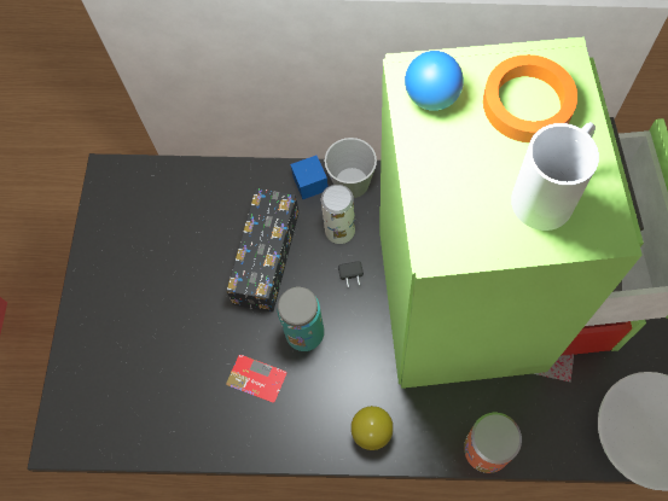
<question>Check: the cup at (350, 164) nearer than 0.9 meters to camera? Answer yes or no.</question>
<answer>No.</answer>
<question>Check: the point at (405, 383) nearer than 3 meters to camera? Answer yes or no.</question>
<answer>Yes.</answer>
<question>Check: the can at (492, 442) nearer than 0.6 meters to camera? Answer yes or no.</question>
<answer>No.</answer>
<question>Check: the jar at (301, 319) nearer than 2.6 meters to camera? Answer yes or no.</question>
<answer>Yes.</answer>
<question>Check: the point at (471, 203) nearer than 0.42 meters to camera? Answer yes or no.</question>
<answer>No.</answer>
